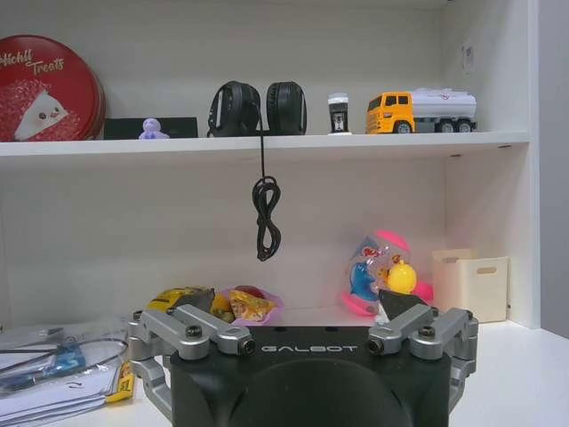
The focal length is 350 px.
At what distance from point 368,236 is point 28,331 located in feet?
2.186

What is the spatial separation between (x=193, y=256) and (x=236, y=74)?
39.0cm

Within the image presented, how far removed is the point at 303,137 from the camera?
0.513 m

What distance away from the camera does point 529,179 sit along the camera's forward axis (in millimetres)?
583

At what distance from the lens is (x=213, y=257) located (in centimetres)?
73.2

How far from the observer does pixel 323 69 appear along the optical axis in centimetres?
74.7

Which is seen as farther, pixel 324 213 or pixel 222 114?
pixel 324 213

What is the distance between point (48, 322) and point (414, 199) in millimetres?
813

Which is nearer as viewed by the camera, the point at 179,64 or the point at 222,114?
the point at 222,114

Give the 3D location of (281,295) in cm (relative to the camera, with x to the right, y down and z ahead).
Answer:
(0.3, 17.2, 75.7)

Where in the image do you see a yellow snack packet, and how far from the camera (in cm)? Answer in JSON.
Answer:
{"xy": [244, 304], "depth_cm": 58.5}

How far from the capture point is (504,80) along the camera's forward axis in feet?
2.033

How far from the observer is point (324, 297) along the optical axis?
2.533 ft

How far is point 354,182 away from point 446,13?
1.393ft

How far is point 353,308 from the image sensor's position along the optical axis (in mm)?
697

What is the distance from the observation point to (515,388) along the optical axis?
42.4cm

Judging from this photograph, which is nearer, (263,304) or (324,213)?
(263,304)

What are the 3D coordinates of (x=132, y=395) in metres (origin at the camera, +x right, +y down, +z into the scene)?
(-0.189, 0.228, 0.443)
